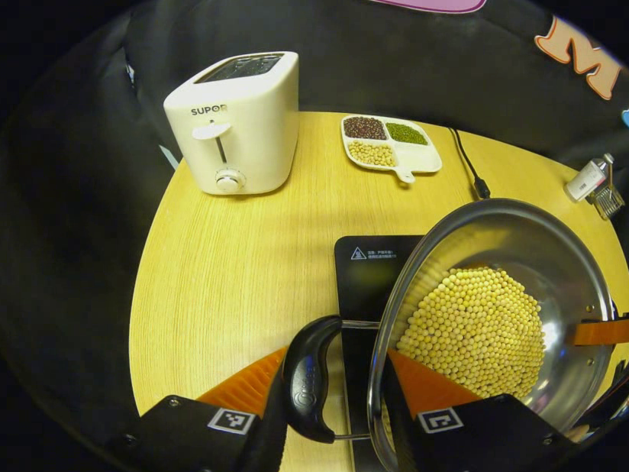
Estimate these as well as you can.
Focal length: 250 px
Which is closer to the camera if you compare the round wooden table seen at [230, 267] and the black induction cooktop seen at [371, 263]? black induction cooktop
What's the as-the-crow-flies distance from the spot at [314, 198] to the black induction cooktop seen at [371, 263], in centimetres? 13.2
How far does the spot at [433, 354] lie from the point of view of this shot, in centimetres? 15.7
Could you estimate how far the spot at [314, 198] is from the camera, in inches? 11.8
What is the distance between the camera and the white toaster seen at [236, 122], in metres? 0.201
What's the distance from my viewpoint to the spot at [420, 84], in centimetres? 32.9
